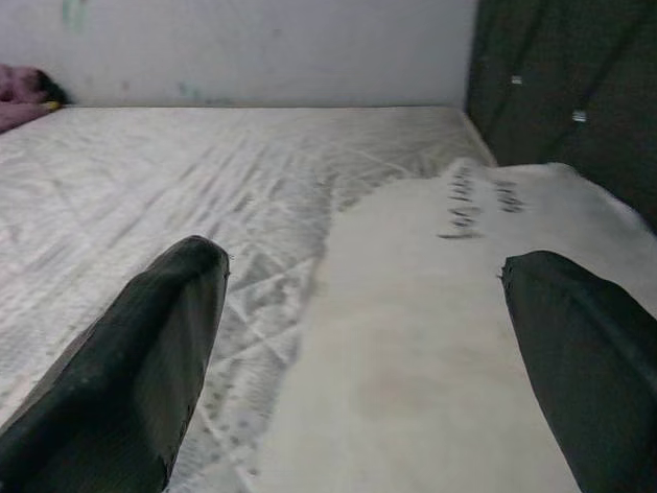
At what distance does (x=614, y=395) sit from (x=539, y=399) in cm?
2.5

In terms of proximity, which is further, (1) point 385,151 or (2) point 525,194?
(1) point 385,151

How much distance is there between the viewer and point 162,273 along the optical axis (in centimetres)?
7.7

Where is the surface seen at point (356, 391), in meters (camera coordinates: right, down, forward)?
(0.016, 0.083, 0.245)

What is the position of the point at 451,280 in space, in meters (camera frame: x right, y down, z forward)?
(0.084, 0.023, 0.289)

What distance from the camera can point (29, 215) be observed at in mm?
738

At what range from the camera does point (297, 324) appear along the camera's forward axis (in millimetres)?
496

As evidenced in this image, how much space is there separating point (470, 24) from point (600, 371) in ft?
3.963

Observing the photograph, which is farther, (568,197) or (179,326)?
(568,197)

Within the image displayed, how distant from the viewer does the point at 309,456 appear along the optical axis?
23.7cm

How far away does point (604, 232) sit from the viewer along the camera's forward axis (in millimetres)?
334

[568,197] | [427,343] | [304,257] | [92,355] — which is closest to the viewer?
[92,355]

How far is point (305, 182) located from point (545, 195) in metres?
0.505

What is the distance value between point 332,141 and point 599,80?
1.963 ft

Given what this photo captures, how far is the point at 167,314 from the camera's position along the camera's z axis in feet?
0.222

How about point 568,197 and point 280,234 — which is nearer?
point 568,197

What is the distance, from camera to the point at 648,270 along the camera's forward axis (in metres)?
0.291

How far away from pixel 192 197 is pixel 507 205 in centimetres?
57.3

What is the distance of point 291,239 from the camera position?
25.46 inches

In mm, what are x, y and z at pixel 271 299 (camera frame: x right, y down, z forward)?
(-71, 66, 532)

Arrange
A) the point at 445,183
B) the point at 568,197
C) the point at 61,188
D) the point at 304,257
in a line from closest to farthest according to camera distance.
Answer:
the point at 568,197 < the point at 445,183 < the point at 304,257 < the point at 61,188

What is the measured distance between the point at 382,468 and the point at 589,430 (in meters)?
0.142

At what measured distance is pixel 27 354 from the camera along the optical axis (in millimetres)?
465
